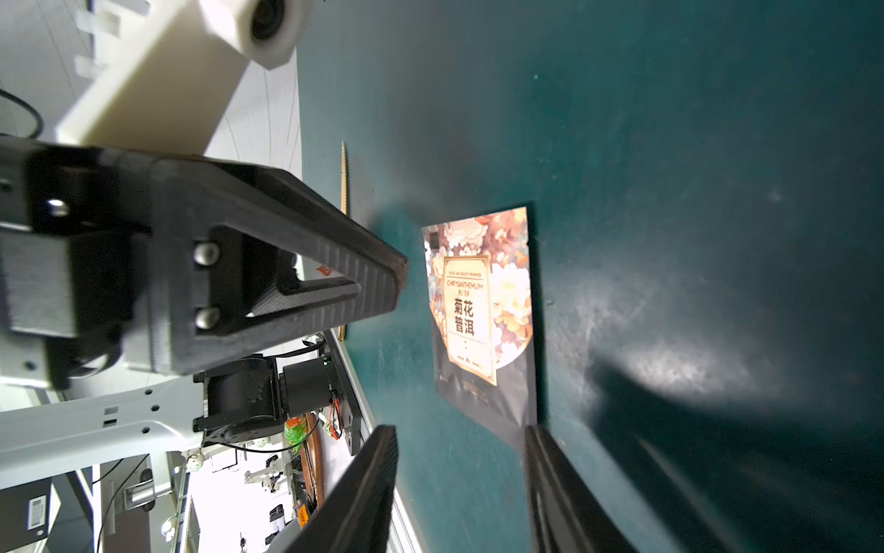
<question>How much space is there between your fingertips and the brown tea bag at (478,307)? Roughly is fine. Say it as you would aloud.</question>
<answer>Six centimetres.</answer>
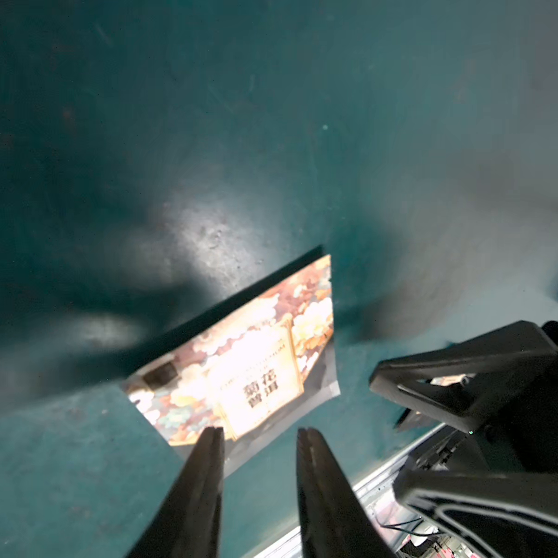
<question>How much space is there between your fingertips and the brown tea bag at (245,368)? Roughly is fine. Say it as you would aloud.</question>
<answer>Three centimetres.</answer>
